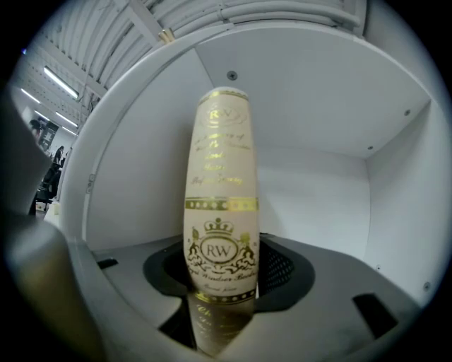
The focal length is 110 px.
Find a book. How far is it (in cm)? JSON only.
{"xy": [220, 213], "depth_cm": 6.0}
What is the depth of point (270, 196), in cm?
23.6
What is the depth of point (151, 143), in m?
0.076
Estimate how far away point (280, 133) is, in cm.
21.4
